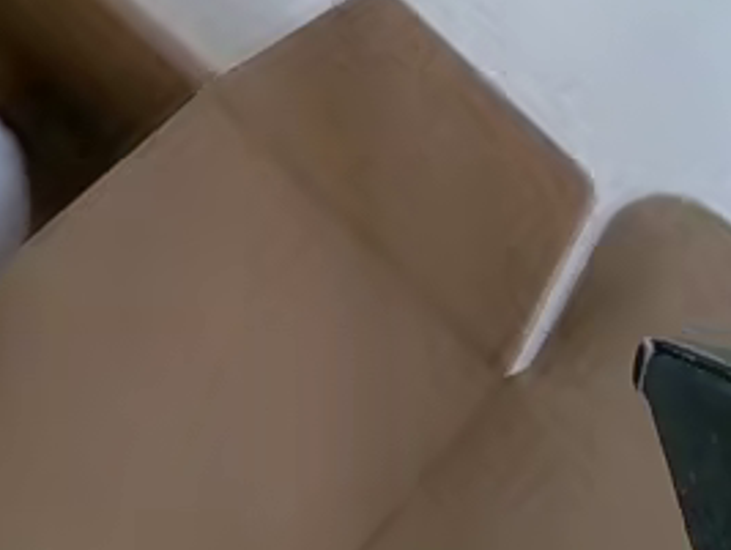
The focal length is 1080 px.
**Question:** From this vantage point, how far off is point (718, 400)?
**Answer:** about 9.3 cm

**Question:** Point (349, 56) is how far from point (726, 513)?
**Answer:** about 15.0 cm

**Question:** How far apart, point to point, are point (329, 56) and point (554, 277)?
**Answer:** about 6.4 cm

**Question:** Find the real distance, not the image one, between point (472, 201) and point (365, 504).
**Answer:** about 6.5 cm

